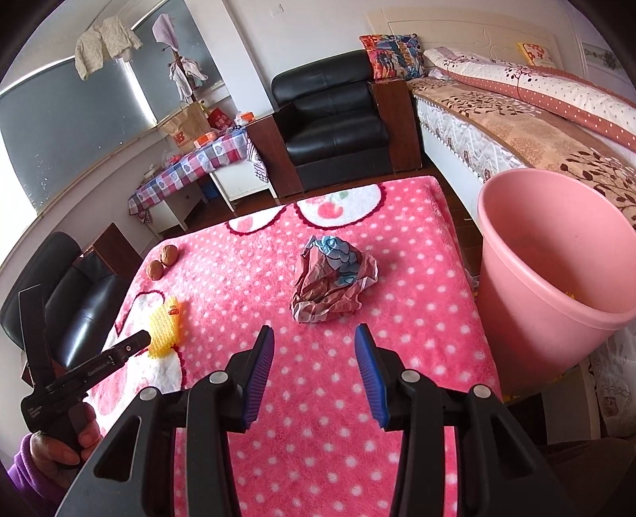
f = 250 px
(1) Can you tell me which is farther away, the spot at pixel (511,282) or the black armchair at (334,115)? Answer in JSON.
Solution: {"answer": "black armchair at (334,115)"}
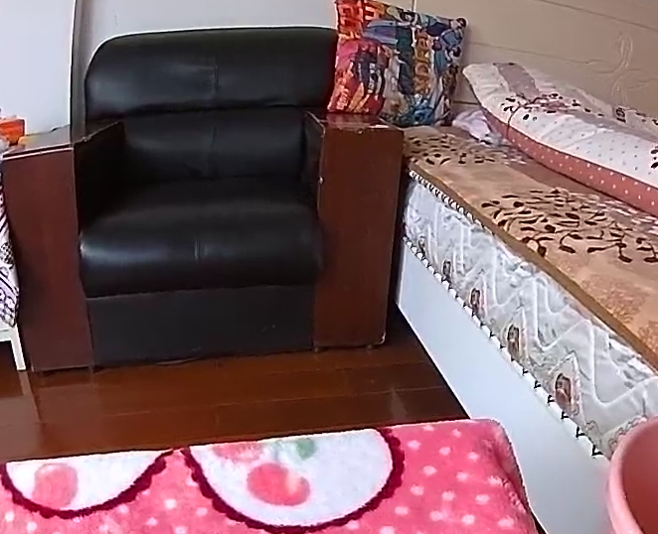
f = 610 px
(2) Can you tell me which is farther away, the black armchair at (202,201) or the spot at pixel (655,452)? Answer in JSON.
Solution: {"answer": "black armchair at (202,201)"}
